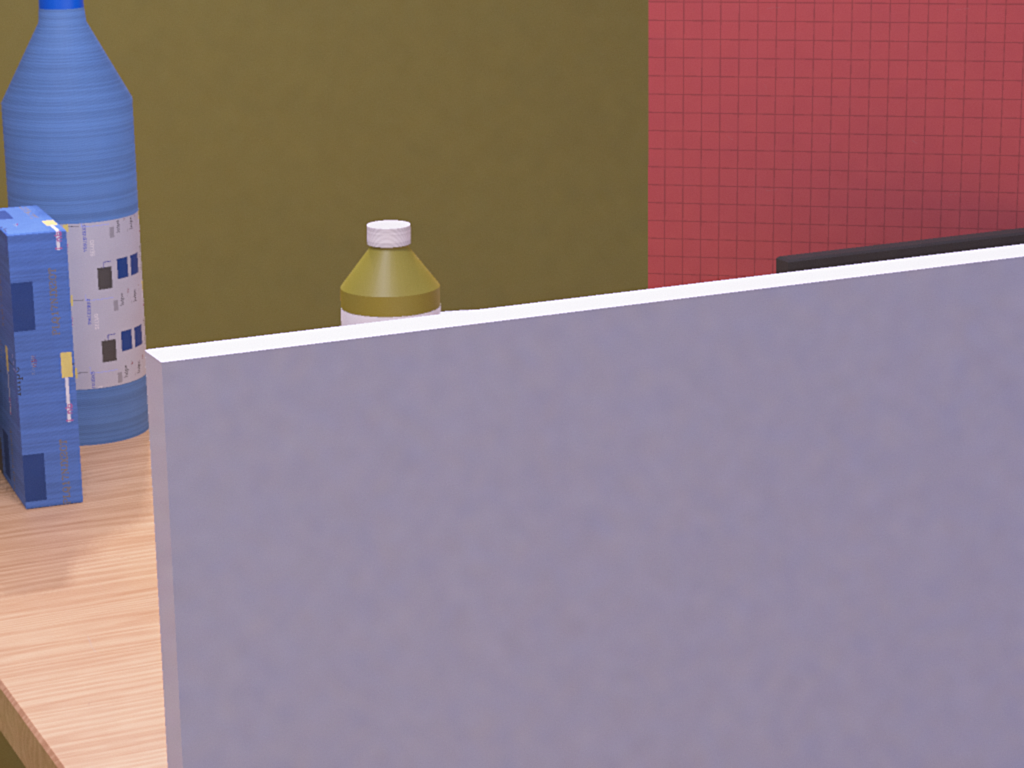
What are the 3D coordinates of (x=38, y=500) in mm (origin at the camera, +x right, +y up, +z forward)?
(-299, -73, 1499)

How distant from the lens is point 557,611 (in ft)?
3.087

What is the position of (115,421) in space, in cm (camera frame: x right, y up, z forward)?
(-27.4, -2.6, 164.0)

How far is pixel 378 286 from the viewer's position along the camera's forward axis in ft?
5.331

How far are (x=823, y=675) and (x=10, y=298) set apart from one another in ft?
2.169

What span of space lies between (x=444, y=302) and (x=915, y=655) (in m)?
1.275

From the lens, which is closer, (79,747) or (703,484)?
(703,484)

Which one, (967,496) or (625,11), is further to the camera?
(625,11)

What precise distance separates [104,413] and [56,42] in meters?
0.254

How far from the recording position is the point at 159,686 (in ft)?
3.970

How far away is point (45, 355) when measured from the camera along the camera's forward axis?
1.479m

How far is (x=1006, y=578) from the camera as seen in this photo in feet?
3.404

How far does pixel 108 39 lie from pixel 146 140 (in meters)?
0.095

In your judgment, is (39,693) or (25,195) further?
(25,195)

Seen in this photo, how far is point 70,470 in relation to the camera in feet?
4.928

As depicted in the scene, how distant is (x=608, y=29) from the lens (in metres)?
2.272

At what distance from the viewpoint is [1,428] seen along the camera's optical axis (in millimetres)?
1554
